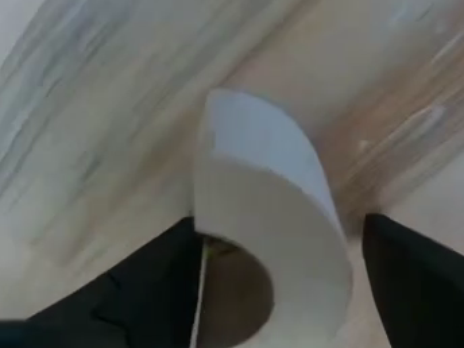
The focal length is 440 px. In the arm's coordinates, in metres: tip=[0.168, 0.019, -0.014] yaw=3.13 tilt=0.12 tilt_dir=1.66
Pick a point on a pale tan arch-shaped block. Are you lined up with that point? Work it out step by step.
Pale tan arch-shaped block: pixel (270, 217)
Going straight down, the gripper lands at: (281, 237)
Error right in the image ~ -0.005 m
Error up in the image ~ 0.020 m
Image right, in the arm's axes = (cos(yaw), sin(yaw)) = (cos(3.13), sin(3.13)) = (-1.000, 0.012)
Image up, in the arm's axes = (-sin(yaw), cos(yaw)) = (-0.012, -1.000)
Move = error right * image right + error up * image up = -0.005 * (-1.000, 0.012) + 0.020 * (-0.012, -1.000) = (0.005, -0.020) m
Target = tip + move = (0.168, 0.019) + (0.005, -0.020) = (0.173, -0.001) m
Length of the move = sqrt(0.005**2 + (-0.020)**2) = 0.021 m
Lined up (within 0.02 m)? 0.021 >= 0.02, so no
